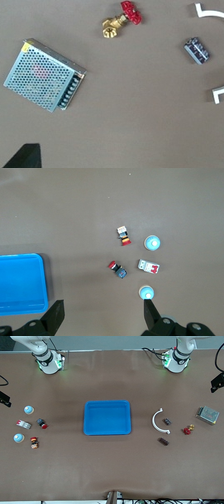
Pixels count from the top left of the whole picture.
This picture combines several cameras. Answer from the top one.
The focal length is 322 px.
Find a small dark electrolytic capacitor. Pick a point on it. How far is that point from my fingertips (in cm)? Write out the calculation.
Where the fingertips would meet: pixel (135, 162), depth ≈ 16.4 cm
Small dark electrolytic capacitor: pixel (197, 50), depth ≈ 60.8 cm
Ahead = object depth − fingertip depth = 60.8 − 16.4 = 44.4 cm
Right of the fingertips ≈ 9.1 cm
Down from the fingertips ≈ -4.6 cm
Total distance = √(ahead² + right² + down²) = √(44.4² + 9.1² + (-4.6)²) = 45.6 cm
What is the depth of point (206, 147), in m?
0.664
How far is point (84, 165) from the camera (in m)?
0.677
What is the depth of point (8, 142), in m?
0.674
